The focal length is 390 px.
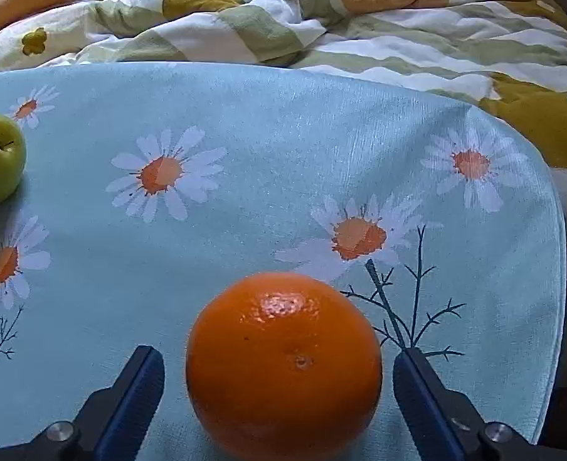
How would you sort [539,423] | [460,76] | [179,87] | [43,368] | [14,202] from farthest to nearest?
[460,76]
[179,87]
[14,202]
[43,368]
[539,423]

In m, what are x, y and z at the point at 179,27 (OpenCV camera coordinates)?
(-0.135, -0.270, 0.446)

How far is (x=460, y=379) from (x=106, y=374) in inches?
5.36

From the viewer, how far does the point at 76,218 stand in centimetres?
17.3

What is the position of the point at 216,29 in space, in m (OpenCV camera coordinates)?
(-0.086, -0.264, 0.450)

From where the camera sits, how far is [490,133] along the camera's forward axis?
0.184 metres

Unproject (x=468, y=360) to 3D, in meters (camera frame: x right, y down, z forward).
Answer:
(0.070, 0.048, 0.127)

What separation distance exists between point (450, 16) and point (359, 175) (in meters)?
0.602

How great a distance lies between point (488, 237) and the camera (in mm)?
150

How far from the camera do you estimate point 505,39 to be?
519 millimetres

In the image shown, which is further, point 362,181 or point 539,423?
point 362,181

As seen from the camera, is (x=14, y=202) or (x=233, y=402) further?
(x=14, y=202)

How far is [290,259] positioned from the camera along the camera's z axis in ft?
0.508

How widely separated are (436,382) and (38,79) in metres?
0.330

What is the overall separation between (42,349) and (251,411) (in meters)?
0.110

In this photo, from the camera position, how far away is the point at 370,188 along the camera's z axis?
0.171 metres

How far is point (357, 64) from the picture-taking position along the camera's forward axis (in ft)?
1.639

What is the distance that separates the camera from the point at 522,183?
0.156 m

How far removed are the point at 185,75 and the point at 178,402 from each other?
190 millimetres

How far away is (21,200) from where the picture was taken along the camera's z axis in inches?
7.22

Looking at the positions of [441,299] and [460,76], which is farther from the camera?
[460,76]

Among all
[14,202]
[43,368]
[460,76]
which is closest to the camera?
[43,368]

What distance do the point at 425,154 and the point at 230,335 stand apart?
0.135 metres
